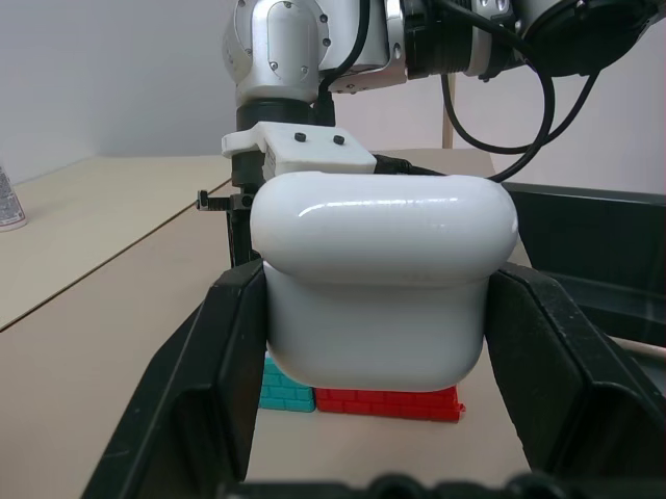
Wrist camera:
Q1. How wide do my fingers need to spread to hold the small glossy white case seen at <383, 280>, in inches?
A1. approx. 1.9 in

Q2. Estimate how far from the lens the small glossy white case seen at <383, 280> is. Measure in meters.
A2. approx. 0.081 m

